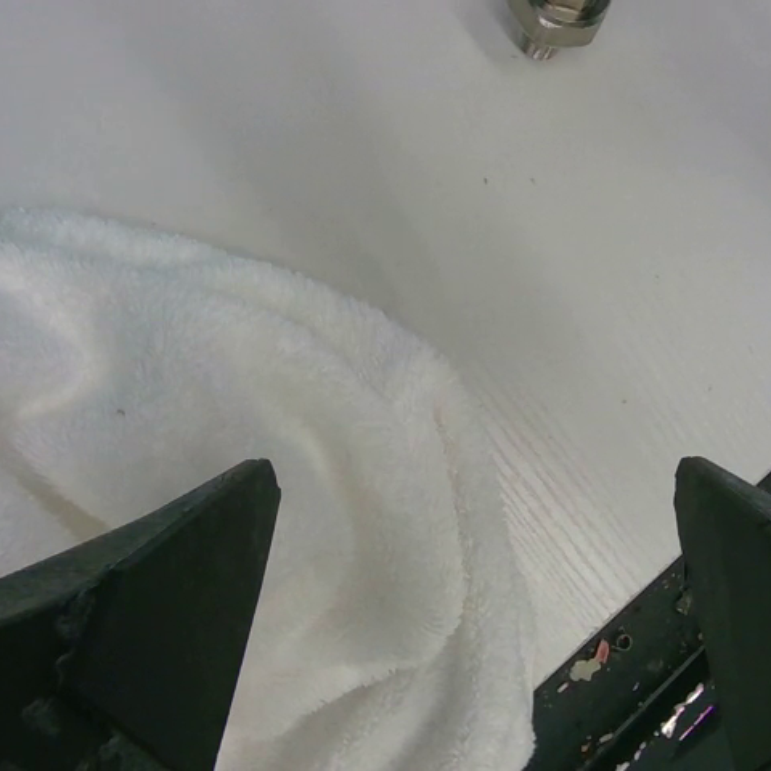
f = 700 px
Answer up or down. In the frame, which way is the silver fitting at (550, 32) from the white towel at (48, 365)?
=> up
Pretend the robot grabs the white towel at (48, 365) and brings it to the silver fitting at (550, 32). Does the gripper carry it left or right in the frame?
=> right
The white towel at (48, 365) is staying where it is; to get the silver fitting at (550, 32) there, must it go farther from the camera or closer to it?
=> closer
